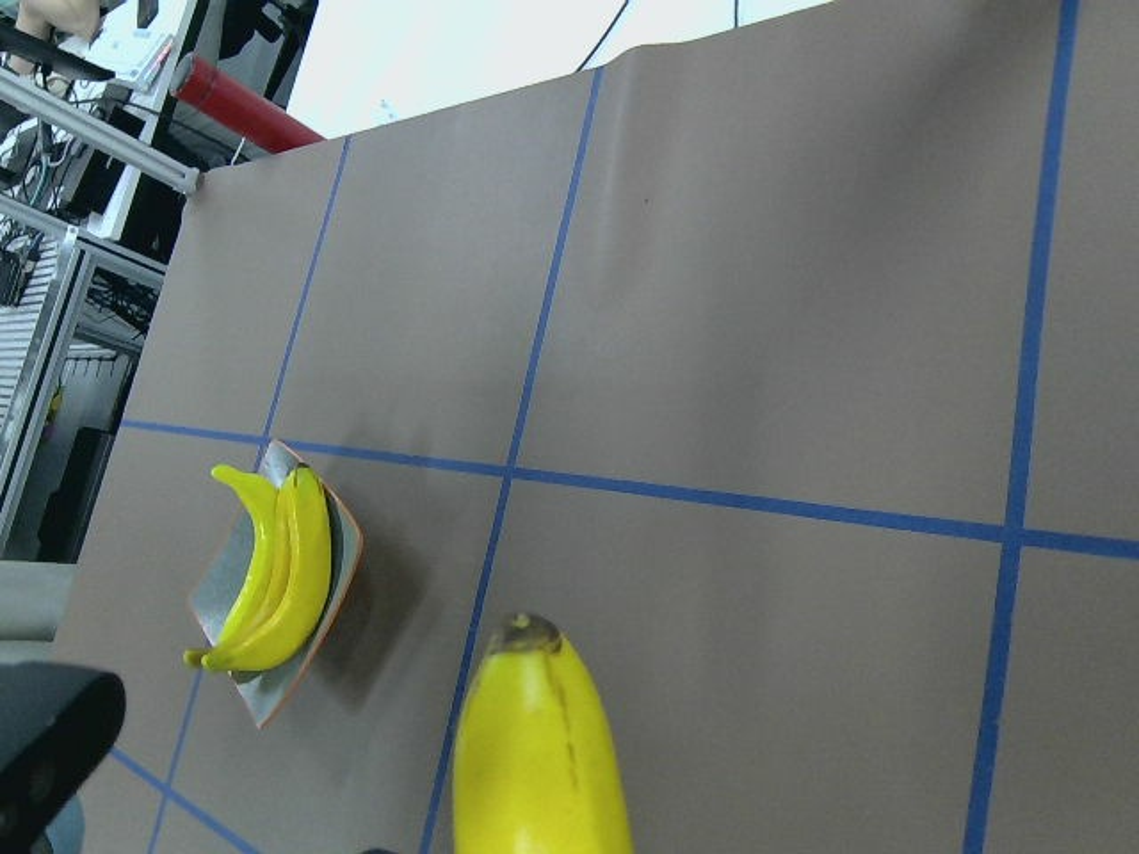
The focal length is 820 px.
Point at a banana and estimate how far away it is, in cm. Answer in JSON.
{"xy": [536, 783], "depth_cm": 16.5}
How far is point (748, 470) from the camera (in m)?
0.585
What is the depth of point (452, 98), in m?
1.112
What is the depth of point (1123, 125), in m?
0.493
